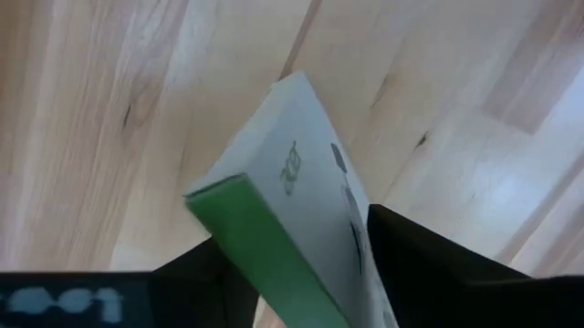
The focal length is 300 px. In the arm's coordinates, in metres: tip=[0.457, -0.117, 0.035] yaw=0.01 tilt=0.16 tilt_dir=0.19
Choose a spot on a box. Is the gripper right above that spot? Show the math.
Box: at (290, 258)
Spot straight below the gripper: (321, 217)
Offset right in the picture ≈ -0.018 m
Offset up in the picture ≈ 0.015 m (as if seen from straight overhead; perspective puts the point's pixel below the landing spot)
Picture right, in the arm's axes = (cos(yaw), sin(yaw)) = (cos(0.01), sin(0.01)) = (1.000, 0.010)
Picture up, in the arm's axes = (-sin(yaw), cos(yaw)) = (-0.010, 1.000)
Move = offset right × picture right + offset up × picture up = -0.018 × (1.000, 0.010) + 0.015 × (-0.010, 1.000) = (-0.018, 0.015) m
Goal = tip + move = (0.457, -0.117) + (-0.018, 0.015) = (0.439, -0.102) m
Length of the move = √((-0.018)² + 0.015²) = 0.023 m
Lined up (within 0.02 m)? 0.023 ≥ 0.02, so no
